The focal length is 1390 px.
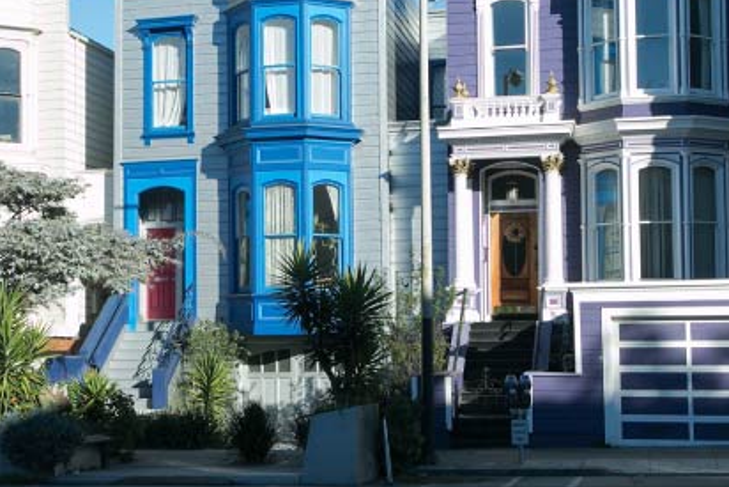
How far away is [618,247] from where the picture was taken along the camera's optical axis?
1075 inches

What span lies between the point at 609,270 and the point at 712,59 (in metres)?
4.52

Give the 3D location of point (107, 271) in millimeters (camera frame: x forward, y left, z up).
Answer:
(24432, 4568, -504)

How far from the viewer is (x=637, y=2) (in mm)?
27232

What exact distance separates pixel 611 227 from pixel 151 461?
10.4 m

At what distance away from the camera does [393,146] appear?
94.2 ft

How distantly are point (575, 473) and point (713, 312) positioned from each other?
15.6 feet

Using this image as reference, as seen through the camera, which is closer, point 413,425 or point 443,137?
point 413,425

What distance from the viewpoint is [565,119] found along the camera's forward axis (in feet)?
91.5

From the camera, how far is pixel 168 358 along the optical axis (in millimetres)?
26704

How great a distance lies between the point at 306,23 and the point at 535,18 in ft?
15.1

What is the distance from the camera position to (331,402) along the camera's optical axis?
21661mm

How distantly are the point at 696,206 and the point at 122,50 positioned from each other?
487 inches

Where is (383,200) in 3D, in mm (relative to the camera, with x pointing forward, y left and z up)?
(28544, -374, 871)

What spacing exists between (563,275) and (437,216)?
2781 mm

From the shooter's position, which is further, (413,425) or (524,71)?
(524,71)

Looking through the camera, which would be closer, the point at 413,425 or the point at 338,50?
the point at 413,425

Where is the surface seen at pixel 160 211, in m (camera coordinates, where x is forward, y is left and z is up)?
(29.94, 4.43, 0.69)

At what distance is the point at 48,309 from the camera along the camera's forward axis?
89.0 ft

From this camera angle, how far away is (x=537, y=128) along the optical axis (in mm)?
27376

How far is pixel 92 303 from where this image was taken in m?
29.9
